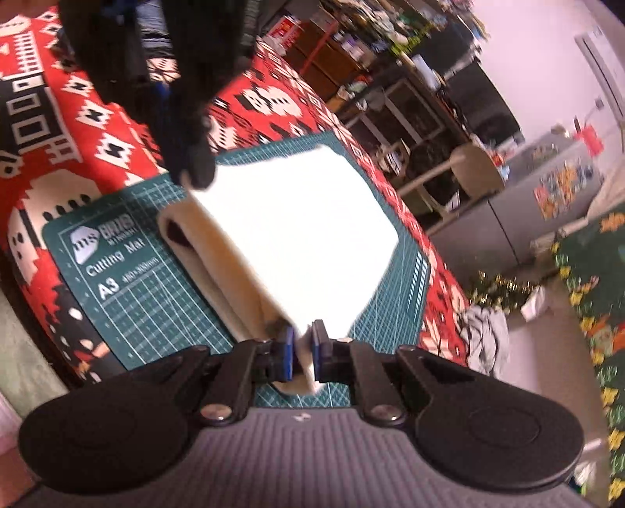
Between the point at [512, 124] and the point at [471, 91], how far is it? In m, please. Round it. Format: JSON Answer: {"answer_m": 0.4}
Estimate depth: the point at [308, 35]. In m, please. Round it. Format: JSON Answer: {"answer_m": 1.5}
what depth is the point at [211, 68] at
In m, please. Round it. Format: JSON Answer: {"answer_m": 0.1}
